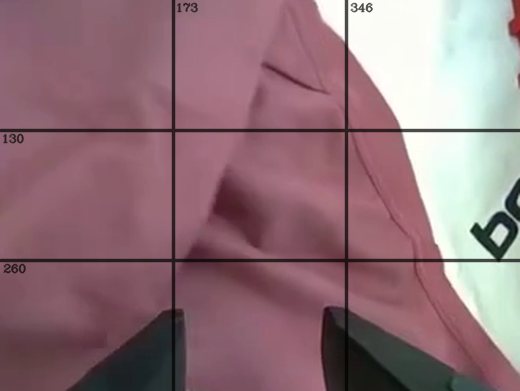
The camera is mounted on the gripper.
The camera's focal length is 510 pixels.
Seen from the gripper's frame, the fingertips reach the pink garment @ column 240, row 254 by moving 1 mm left, 5 mm up and 39 mm forward.
